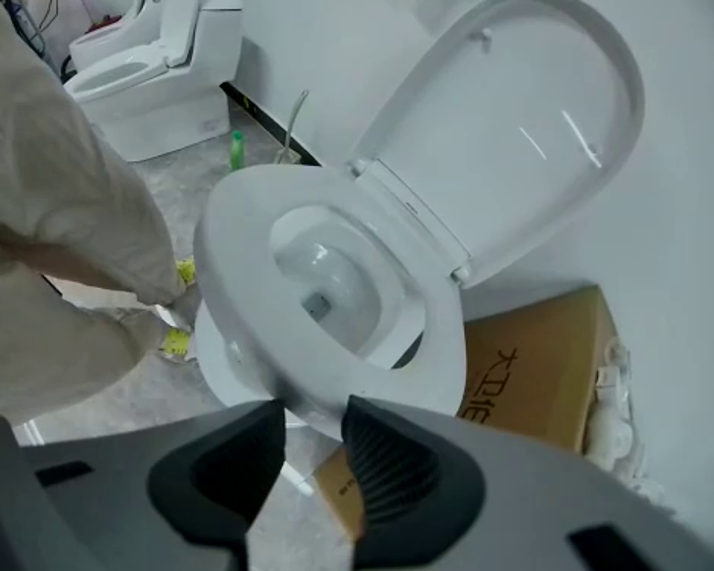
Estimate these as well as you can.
> Is the gap between the camera and the spot at (267, 149) smaller than 2000 mm? Answer yes or no.
yes
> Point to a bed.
This photo doesn't show any bed.
> Point to a bowl.
(230, 369)
